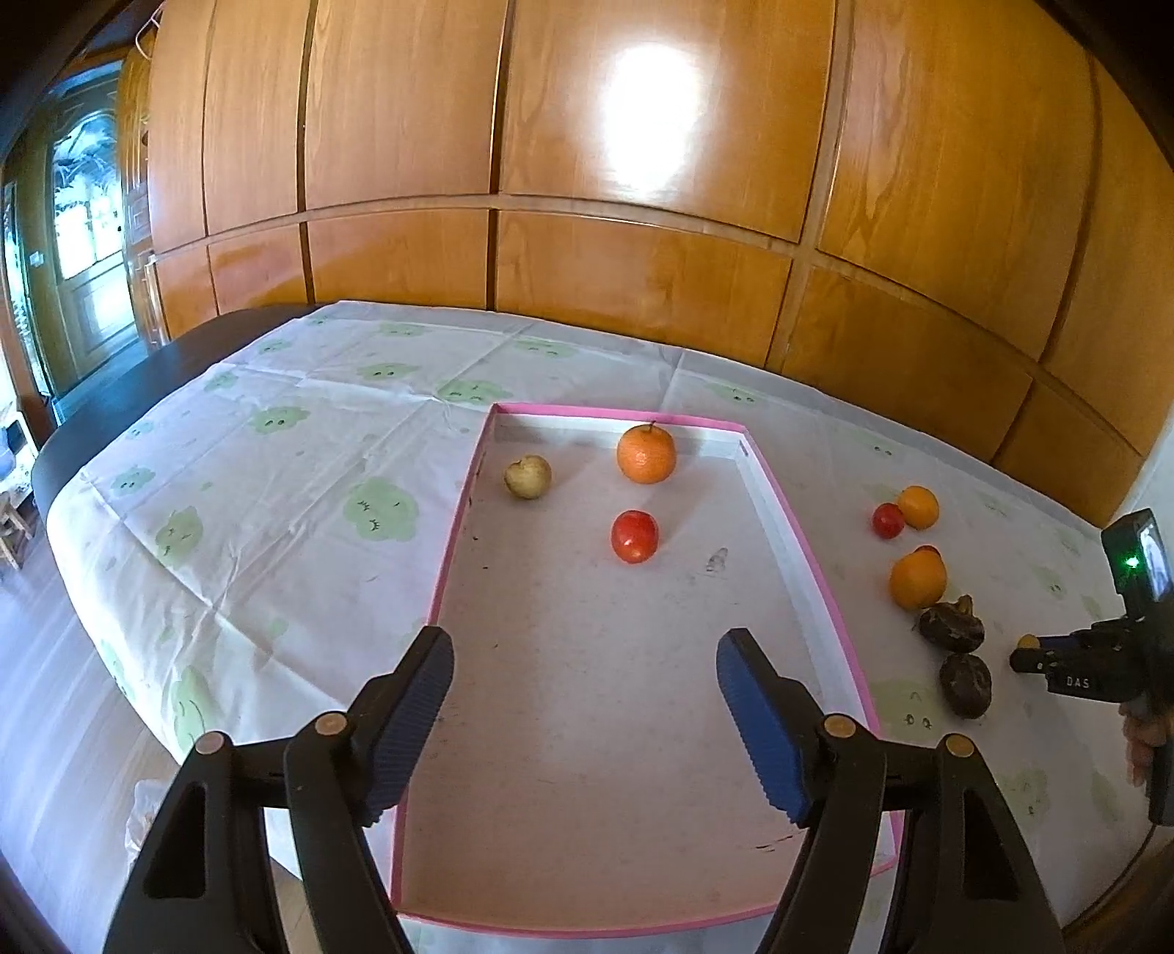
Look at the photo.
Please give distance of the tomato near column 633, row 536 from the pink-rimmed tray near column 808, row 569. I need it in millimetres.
Approximately 98 mm.
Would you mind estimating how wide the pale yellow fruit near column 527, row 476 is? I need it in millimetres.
Looks like 28 mm.
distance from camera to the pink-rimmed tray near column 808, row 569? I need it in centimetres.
That's 22.0 cm.
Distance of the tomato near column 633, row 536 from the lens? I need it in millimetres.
That's 231 mm.
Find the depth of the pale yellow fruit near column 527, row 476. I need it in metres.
Roughly 0.259 m.
